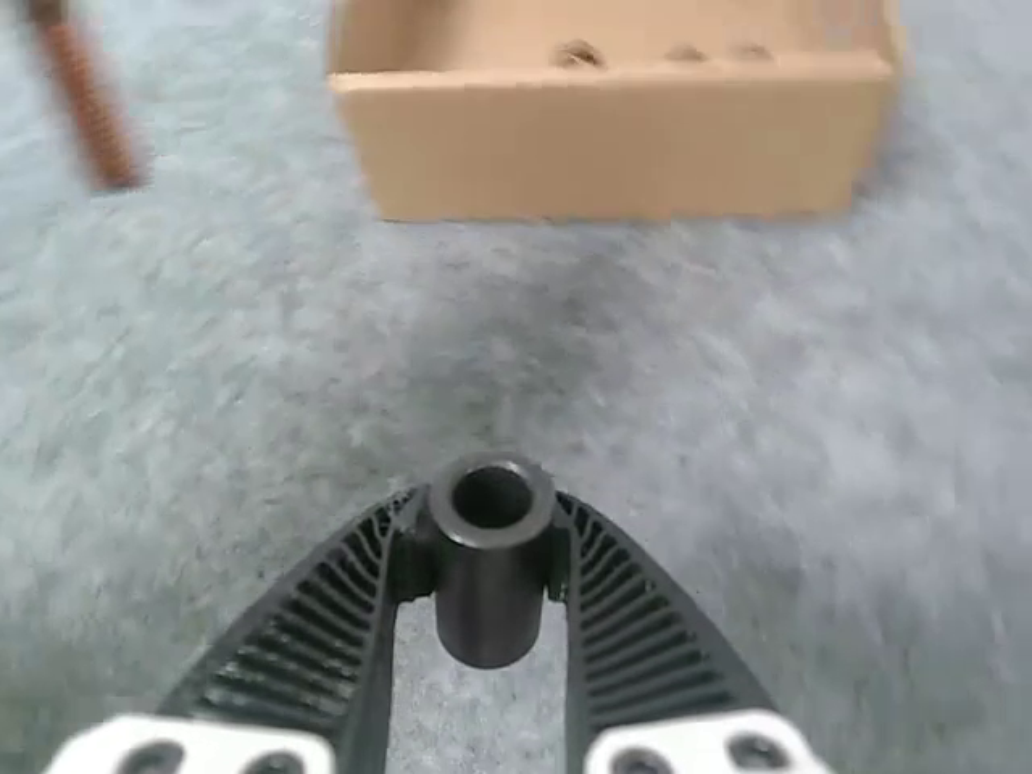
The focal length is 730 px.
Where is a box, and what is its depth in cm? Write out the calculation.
Position in the image: (613, 139)
Endpoints: (339, 110), (890, 110)
Apparent size = 890 - 339 = 551 px
Physical size ≈ 18.9 cm
Distance from the camera = focal length * physical size / apparent size = 730 * 18.9 / 551 = 25.0 cm
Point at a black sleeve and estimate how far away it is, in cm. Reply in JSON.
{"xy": [489, 557], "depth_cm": 11.1}
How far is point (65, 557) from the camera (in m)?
0.241
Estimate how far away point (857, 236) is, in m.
0.284
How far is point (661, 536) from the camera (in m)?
0.232
